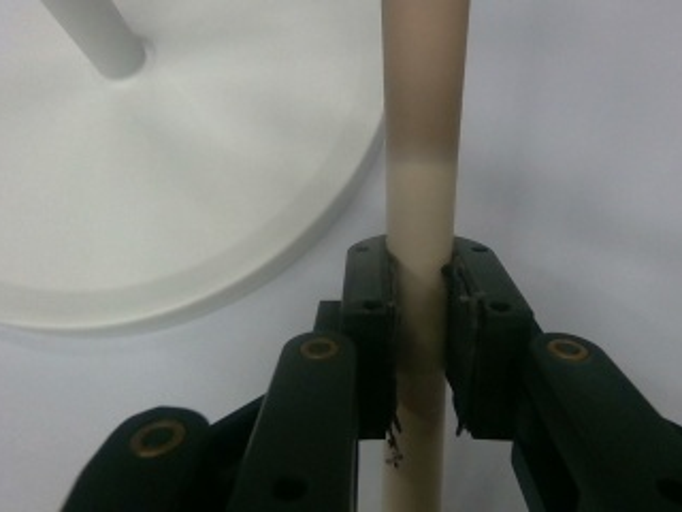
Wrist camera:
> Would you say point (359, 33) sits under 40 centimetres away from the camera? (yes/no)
yes
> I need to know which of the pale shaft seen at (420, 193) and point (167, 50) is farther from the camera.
point (167, 50)
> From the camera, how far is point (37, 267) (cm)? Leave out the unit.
15.9
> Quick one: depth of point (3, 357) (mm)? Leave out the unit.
161
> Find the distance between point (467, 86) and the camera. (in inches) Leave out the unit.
7.0
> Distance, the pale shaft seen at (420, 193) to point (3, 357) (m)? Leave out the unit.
0.156
